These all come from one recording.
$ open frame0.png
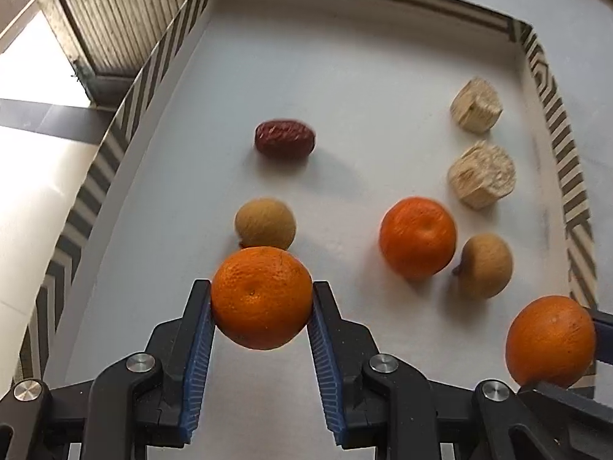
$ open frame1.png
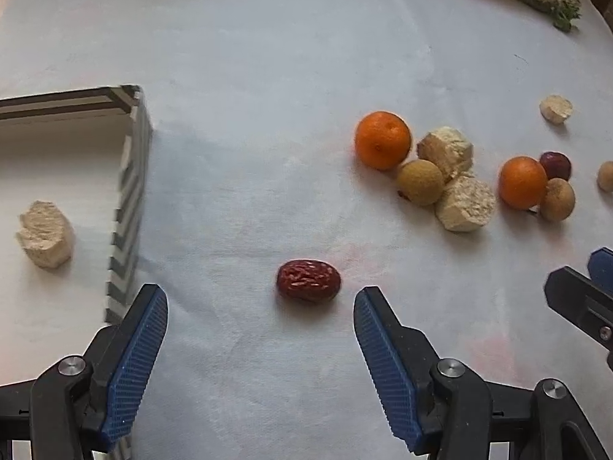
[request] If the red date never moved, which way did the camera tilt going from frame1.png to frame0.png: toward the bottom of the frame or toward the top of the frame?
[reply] toward the bottom of the frame
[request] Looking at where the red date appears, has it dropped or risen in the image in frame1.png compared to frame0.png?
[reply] dropped
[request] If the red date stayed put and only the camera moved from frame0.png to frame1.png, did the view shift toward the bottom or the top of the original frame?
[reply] the top
